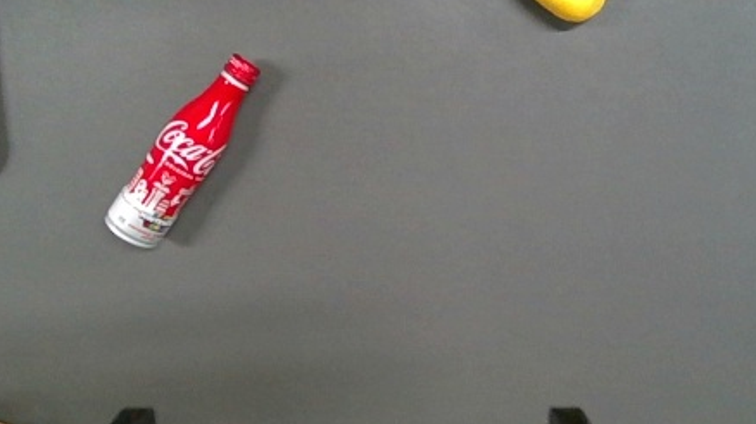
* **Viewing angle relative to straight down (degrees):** 11°
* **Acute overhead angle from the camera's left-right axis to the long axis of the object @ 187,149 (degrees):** 53°
